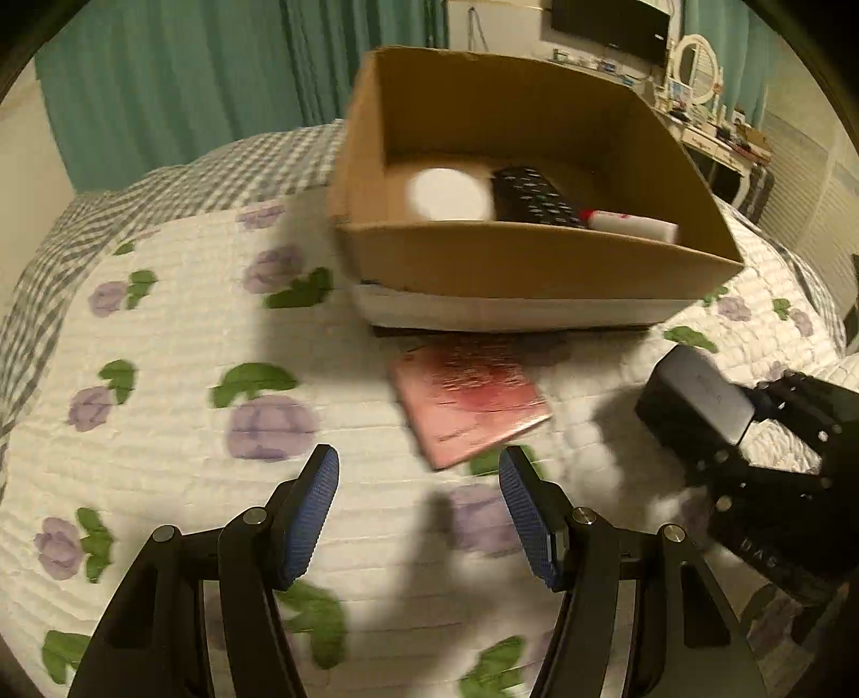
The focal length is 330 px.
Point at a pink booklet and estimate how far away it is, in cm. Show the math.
Location: (467, 397)
Endpoints: (441, 342), (493, 446)
Size in the image = √((493 − 441)² + (446 − 342)²) = 116 px
Actual size ≈ 6.4 cm
Depth = focal length × actual size / size in the image = 330 × 6.4 / 116 = 18.2 cm
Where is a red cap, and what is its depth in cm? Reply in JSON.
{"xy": [587, 216], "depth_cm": 20.1}
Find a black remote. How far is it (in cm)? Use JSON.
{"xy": [531, 198], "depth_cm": 20.6}
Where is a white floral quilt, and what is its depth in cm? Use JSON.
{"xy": [160, 387], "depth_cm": 16.0}
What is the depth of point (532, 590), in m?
0.124
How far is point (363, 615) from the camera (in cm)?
11.3
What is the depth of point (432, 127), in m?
0.224
